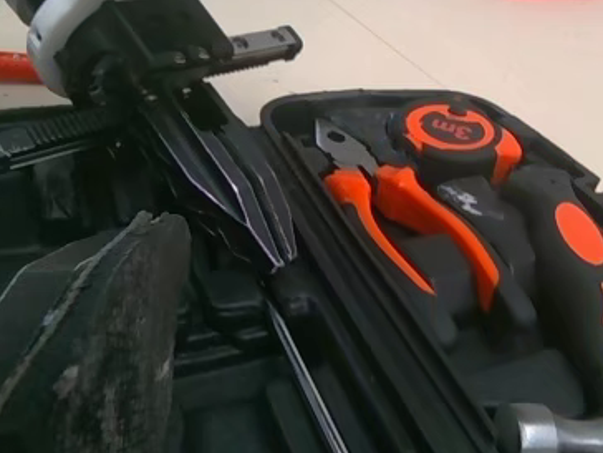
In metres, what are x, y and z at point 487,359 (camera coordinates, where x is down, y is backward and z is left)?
(0.046, -0.231, -0.066)

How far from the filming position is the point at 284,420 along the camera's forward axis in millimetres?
203

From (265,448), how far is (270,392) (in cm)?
1.8

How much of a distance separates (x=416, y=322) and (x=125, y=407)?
145mm

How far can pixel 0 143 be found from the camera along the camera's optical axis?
21.4cm

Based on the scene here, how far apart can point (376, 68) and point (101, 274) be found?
1.465ft

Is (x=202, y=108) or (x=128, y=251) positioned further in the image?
(x=202, y=108)

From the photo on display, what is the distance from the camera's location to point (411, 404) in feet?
0.63

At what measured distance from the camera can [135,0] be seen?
0.21 metres

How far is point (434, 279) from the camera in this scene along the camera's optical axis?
0.793ft

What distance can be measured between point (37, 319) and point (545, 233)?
0.798 ft

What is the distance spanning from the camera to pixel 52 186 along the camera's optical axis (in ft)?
0.84

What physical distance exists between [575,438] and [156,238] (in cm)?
15.4

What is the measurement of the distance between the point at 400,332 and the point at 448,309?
3.2cm

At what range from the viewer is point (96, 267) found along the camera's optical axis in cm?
7.5

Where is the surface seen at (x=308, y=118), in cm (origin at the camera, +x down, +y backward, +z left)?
(-5.9, -35.3, -0.4)

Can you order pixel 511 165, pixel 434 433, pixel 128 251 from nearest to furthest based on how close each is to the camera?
pixel 128 251
pixel 434 433
pixel 511 165

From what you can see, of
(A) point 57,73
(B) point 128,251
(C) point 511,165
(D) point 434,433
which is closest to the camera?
(B) point 128,251

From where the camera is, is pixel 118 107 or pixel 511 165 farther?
pixel 511 165

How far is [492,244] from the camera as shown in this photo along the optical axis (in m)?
0.27

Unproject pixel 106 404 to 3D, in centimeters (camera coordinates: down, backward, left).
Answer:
(1.8, -7.1, 2.0)

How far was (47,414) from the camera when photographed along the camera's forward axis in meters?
0.06

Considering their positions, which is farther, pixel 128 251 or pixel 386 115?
pixel 386 115
